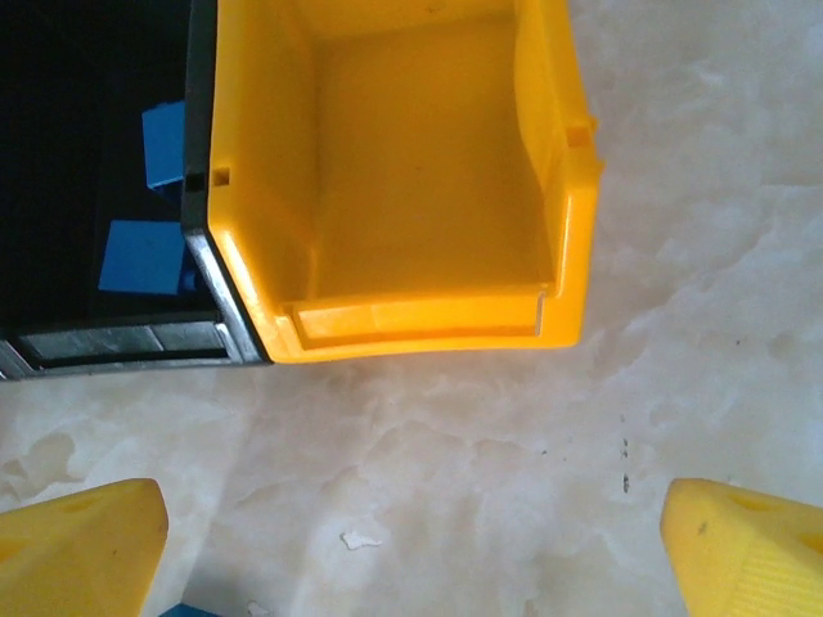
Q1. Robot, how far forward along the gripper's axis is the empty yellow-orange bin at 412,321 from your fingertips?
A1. 9.8 cm

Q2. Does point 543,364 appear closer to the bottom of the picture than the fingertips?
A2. no

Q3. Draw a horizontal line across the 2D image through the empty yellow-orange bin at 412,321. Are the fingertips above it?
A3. no

